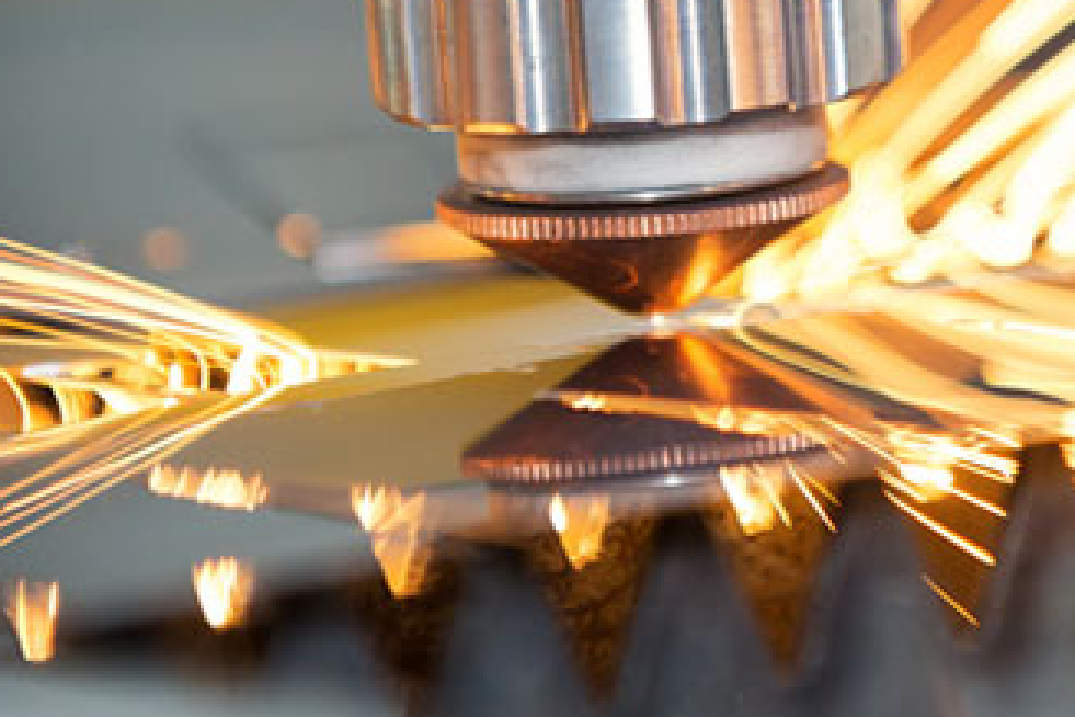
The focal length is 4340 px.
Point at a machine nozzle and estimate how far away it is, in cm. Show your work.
Location: (642, 238)
Edges: (442, 222), (843, 195)
Apparent size = sqrt((843 - 442)^2 + (222 - 195)^2) = 402 px
Real size: about 3.1 cm
Depth = focal length * real size / apparent size = 4340 * 3.1 / 402 = 33.5 cm
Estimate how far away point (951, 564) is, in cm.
33.1
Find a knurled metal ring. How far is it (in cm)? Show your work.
Location: (636, 44)
Edges: (373, 57), (899, 24)
Apparent size = sqrt((899 - 373)^2 + (57 - 24)^2) = 527 px
Real size: about 4.0 cm
Depth = focal length * real size / apparent size = 4340 * 4.0 / 527 = 32.9 cm
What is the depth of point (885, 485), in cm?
34.7
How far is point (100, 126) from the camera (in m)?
0.466
